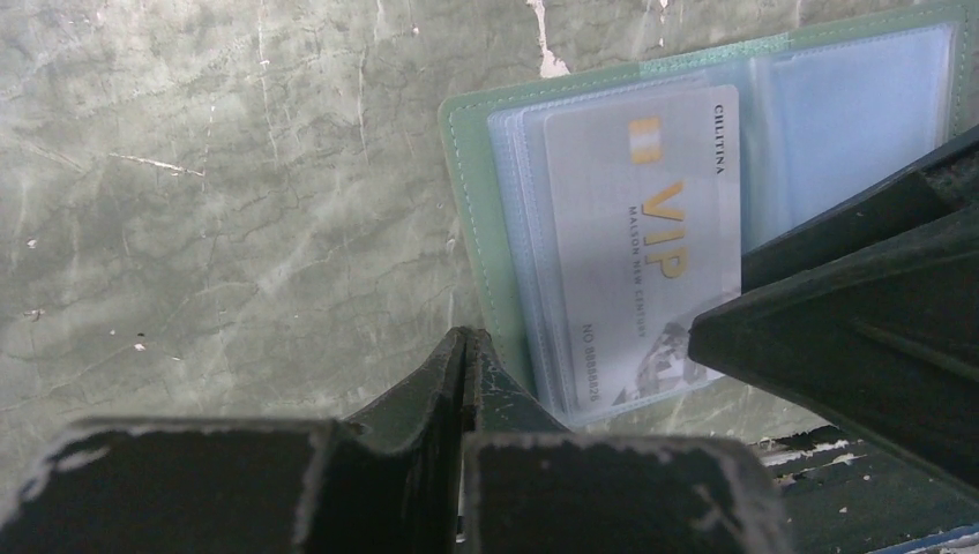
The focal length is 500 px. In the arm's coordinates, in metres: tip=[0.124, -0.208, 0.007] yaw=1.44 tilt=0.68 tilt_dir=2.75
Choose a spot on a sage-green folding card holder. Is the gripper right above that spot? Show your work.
Sage-green folding card holder: at (837, 80)
Where the gripper would land: (466, 335)
Error right in the image ≈ 0.106 m
Error up in the image ≈ 0.076 m
Image right, in the arm's axes = (cos(yaw), sin(yaw)) = (cos(1.44), sin(1.44)) = (0.130, 0.991)
Image up, in the arm's axes = (-sin(yaw), cos(yaw)) = (-0.991, 0.130)
Move = error right × image right + error up × image up = 0.106 × (0.130, 0.991) + 0.076 × (-0.991, 0.130) = (-0.062, 0.115) m
Target = tip + move = (0.124, -0.208) + (-0.062, 0.115) = (0.062, -0.093) m
Length of the move = √((-0.062)² + 0.115²) = 0.131 m
Lined up (within 0.02 m)? 0.131 ≥ 0.02, so no
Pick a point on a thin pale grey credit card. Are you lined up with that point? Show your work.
Thin pale grey credit card: at (643, 155)
Where the gripper would land: (466, 335)
Error right in the image ≈ 0.043 m
Error up in the image ≈ 0.054 m
Image right, in the arm's axes = (cos(yaw), sin(yaw)) = (cos(1.44), sin(1.44)) = (0.130, 0.991)
Image up, in the arm's axes = (-sin(yaw), cos(yaw)) = (-0.991, 0.130)
Move = error right × image right + error up × image up = 0.043 × (0.130, 0.991) + 0.054 × (-0.991, 0.130) = (-0.048, 0.050) m
Target = tip + move = (0.124, -0.208) + (-0.048, 0.050) = (0.076, -0.158) m
Length of the move = √((-0.048)² + 0.050²) = 0.069 m
Lined up (within 0.02 m)? 0.069 ≥ 0.02, so no
